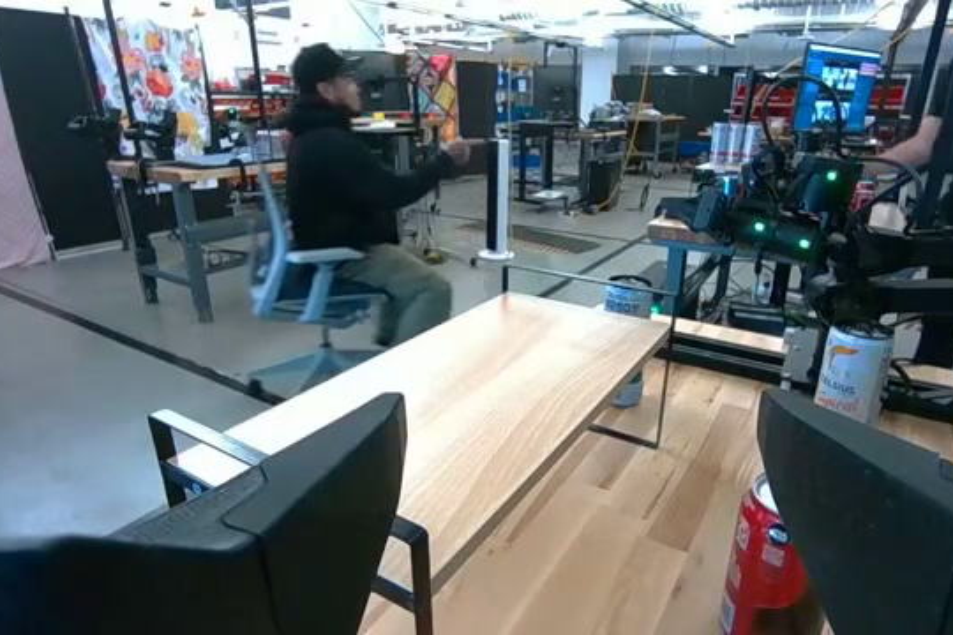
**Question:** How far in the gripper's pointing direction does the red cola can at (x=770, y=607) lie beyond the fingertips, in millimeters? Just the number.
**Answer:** 183

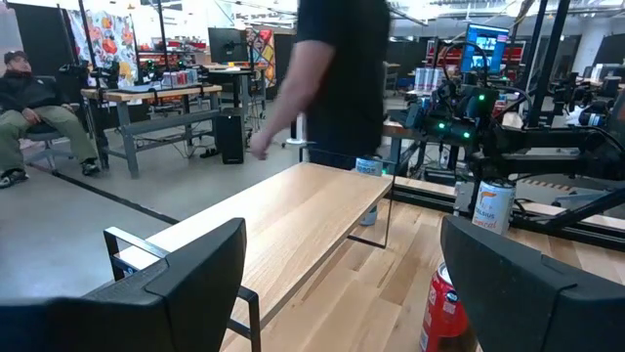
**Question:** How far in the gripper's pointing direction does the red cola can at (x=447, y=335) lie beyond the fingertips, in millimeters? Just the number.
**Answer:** 183

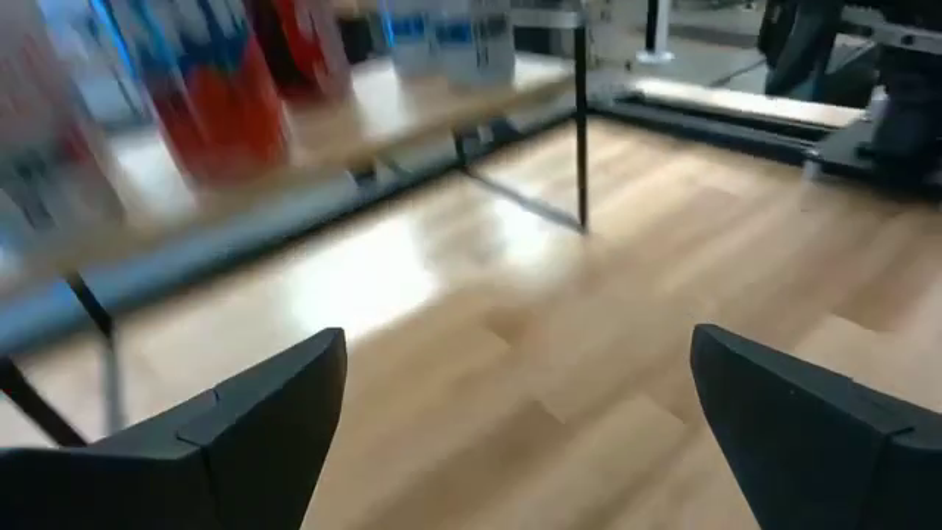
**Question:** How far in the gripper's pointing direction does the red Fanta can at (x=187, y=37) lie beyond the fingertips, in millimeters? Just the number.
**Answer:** 150

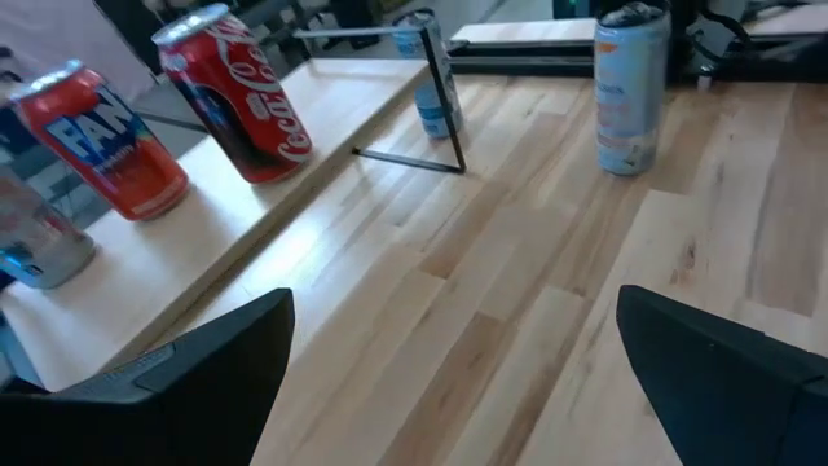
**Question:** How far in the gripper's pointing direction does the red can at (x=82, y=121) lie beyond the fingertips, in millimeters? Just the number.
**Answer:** 212

